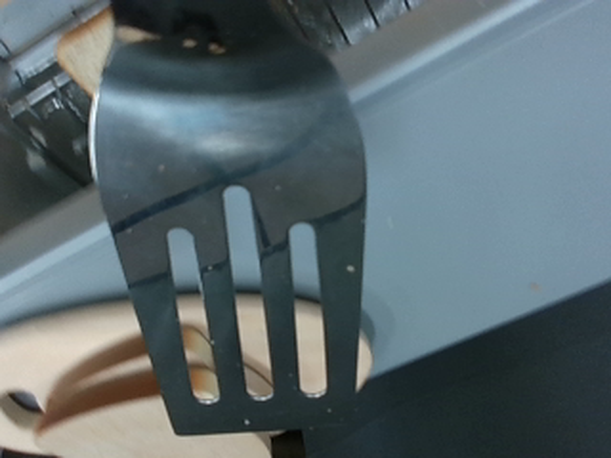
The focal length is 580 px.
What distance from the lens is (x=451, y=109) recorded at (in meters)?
0.223

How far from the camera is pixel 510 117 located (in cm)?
23.0

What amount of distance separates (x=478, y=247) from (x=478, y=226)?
0.049 feet

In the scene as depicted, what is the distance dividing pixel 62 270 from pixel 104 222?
0.031 metres

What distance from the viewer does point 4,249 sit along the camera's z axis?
0.260 meters

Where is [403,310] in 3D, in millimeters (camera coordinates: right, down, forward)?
(47, 44, 308)

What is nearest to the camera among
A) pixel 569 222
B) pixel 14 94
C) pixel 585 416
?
pixel 569 222

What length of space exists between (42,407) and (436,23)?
248 mm

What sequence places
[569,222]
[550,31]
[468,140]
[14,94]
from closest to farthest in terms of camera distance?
[550,31] < [468,140] < [569,222] < [14,94]

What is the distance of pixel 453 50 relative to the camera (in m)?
0.207

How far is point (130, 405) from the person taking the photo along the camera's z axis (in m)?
0.242

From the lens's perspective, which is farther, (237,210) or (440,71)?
(237,210)

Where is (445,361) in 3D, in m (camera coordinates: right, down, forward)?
(0.111, 0.115, 0.498)

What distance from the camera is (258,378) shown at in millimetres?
289

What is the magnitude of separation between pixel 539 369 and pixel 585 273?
0.176 metres

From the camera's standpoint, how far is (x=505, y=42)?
0.680 feet

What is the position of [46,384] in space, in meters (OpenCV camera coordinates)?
(-0.125, 0.074, 0.275)

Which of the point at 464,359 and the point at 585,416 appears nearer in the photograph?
the point at 585,416

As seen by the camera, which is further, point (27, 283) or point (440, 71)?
point (27, 283)

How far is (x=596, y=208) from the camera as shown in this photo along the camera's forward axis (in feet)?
0.899

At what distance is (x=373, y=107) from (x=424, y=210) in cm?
6.1

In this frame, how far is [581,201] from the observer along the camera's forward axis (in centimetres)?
26.9

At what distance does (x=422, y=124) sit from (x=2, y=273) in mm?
187
